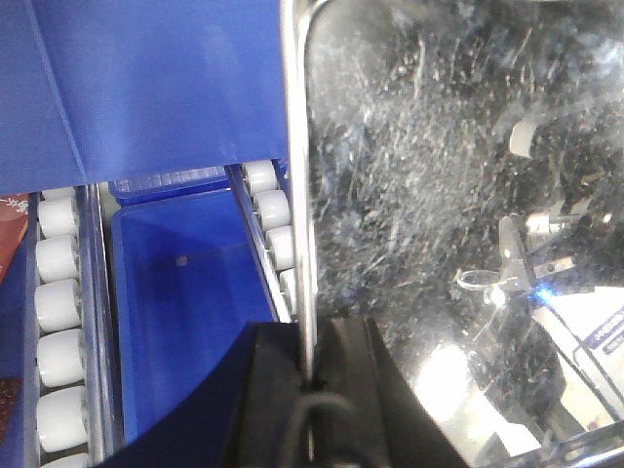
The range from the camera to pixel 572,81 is 15.3 centimeters.
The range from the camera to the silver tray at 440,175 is 15.4 centimeters.
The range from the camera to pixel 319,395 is 8.8 centimeters.
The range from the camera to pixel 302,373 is 9.6 centimeters.
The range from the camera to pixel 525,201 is 16.8 centimeters.
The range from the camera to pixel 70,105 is 30.5 centimeters.
